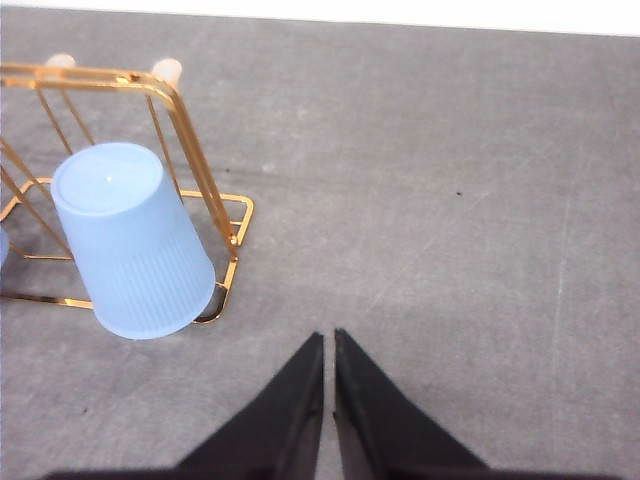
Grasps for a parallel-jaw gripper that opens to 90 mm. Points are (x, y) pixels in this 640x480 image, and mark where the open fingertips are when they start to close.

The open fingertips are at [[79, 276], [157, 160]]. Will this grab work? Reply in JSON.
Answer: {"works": false, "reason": "blocked"}

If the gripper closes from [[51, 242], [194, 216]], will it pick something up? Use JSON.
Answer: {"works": true}

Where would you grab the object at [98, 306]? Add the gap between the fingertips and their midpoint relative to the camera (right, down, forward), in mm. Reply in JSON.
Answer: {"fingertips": [[49, 222], [205, 206]], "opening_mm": 89, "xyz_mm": [-116, -14, 262]}

